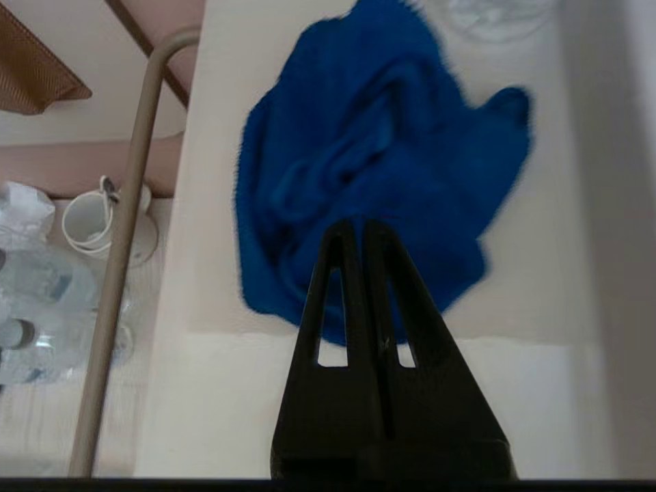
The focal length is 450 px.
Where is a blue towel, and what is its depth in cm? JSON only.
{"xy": [370, 145], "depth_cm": 16.9}
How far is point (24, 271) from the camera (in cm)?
52.2
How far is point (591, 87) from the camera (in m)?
0.216
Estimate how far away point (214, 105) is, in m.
0.274
